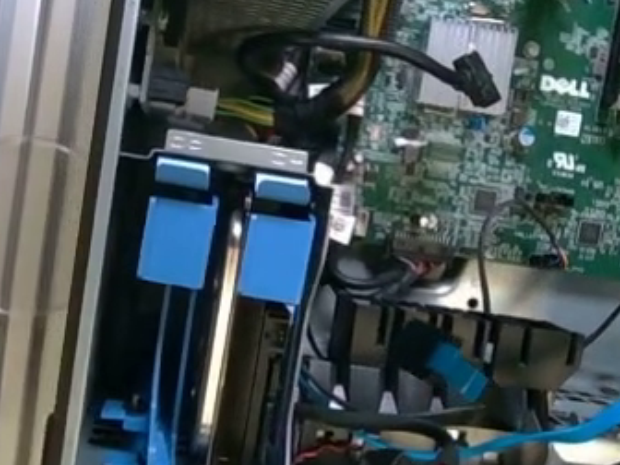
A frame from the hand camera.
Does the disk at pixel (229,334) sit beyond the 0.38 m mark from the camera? No
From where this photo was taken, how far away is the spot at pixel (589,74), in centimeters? Close to 39.5 cm.
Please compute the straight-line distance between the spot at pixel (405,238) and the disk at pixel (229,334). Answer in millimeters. ~162 mm
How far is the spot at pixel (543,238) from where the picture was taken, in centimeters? Maybe 39.8 cm.
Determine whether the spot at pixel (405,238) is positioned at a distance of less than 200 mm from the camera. No
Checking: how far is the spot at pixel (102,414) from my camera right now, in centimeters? Approximately 25.9 cm.
